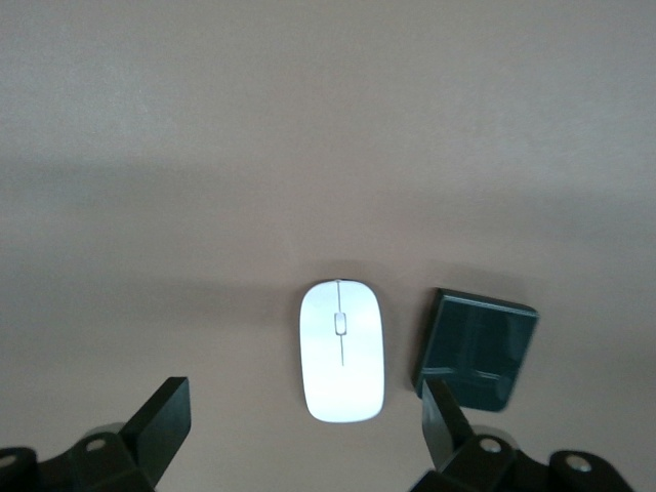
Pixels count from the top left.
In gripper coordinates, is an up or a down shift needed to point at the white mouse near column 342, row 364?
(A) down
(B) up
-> A
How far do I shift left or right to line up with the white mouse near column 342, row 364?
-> 18 mm right
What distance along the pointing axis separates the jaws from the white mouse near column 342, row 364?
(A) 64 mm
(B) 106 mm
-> B
